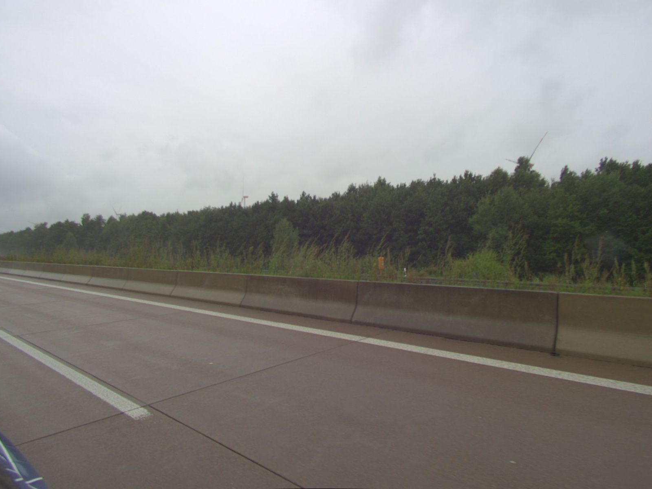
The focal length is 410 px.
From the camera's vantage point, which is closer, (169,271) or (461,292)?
(461,292)

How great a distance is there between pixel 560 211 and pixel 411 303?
154 ft

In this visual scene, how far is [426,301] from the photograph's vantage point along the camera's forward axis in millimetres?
7047

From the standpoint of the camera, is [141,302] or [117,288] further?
[117,288]

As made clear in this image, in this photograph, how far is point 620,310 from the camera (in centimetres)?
525

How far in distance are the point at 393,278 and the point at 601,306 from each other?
3586 mm

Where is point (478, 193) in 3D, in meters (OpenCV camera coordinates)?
(24.59, -8.01, 65.70)

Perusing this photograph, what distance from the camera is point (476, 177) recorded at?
6908cm

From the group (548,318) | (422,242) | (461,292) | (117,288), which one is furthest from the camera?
(422,242)

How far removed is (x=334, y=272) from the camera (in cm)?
896

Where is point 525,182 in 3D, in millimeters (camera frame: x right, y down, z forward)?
(31136, -9396, 63528)

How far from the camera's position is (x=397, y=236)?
59.9 meters

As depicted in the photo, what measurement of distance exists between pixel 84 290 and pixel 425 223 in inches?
1933

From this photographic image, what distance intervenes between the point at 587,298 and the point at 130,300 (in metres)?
11.5

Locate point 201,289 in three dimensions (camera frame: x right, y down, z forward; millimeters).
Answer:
(-3532, 1244, 11501)

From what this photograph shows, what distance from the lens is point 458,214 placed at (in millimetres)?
58414

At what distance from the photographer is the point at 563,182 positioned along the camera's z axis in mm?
51330

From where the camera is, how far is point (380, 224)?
204 ft

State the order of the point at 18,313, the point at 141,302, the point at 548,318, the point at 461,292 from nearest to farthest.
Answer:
the point at 548,318, the point at 461,292, the point at 18,313, the point at 141,302

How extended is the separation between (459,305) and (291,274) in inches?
167

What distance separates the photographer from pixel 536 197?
52460 millimetres

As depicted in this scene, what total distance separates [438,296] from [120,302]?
9198 millimetres

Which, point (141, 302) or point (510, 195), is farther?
point (510, 195)
